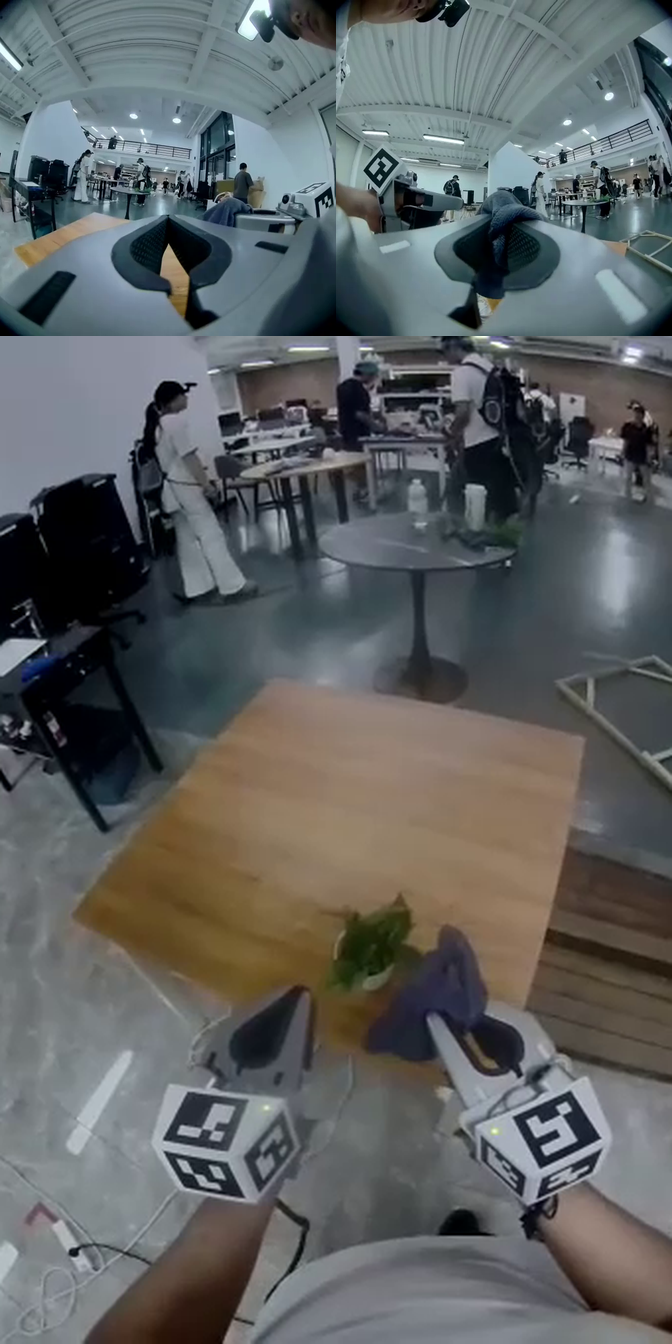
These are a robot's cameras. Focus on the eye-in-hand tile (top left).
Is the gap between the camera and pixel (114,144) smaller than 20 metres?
Yes.
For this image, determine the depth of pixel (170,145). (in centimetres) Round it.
645 centimetres.
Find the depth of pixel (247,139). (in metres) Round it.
2.34 metres.
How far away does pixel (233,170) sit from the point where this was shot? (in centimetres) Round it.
336 centimetres.
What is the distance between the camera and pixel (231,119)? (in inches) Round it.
145 inches.
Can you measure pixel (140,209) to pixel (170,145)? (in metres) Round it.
4.55 metres.
